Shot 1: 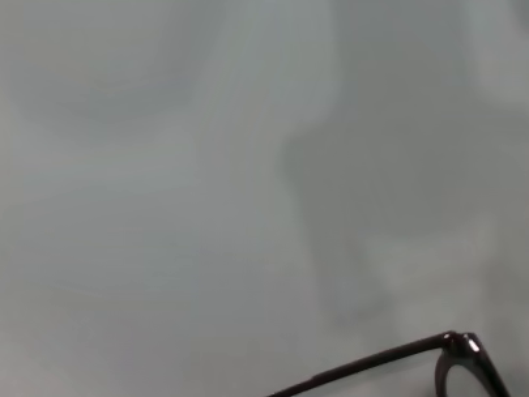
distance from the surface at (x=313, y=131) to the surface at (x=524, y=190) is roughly 3.2 inches
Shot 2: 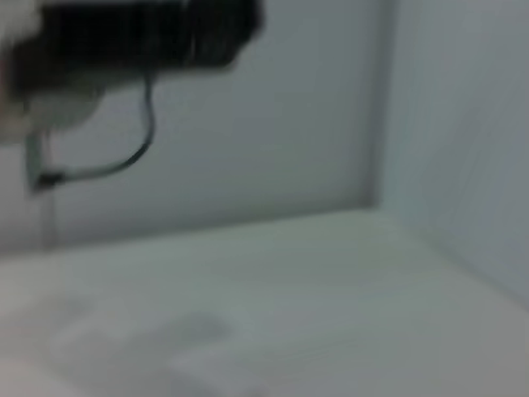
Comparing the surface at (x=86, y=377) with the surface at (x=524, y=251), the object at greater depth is the surface at (x=524, y=251).
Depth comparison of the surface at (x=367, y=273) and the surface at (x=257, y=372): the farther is the surface at (x=367, y=273).
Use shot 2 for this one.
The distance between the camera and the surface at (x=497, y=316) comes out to 30.4 inches.
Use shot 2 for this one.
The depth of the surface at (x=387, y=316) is 30.2 inches.
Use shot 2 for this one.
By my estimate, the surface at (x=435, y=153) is 34.2 inches from the camera.
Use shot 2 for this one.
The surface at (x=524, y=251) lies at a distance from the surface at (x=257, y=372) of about 11.5 inches.
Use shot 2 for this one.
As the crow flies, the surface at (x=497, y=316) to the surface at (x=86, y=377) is 15.5 inches.
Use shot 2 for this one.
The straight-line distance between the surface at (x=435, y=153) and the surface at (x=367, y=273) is 6.0 inches.
